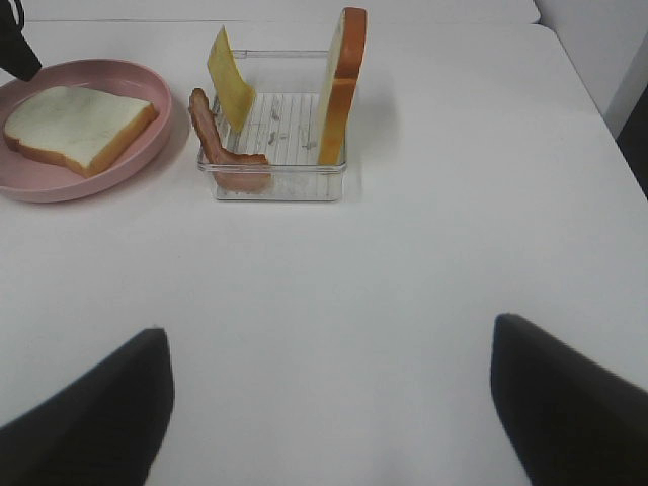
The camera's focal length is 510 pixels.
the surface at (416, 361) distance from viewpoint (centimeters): 37
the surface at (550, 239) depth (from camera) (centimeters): 44
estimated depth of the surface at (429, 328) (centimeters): 39
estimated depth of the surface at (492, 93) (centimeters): 58
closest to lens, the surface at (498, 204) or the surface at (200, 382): surface at (200, 382)
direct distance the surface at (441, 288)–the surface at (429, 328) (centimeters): 4
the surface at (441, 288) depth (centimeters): 41
